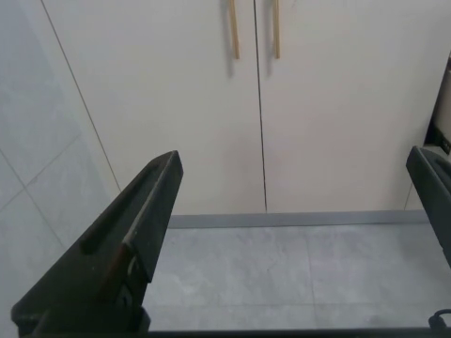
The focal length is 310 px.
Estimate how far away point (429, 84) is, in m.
0.679
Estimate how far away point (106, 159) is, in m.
0.796
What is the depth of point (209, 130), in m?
0.752
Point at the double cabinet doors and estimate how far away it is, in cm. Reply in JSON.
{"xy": [255, 103], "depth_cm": 70.8}
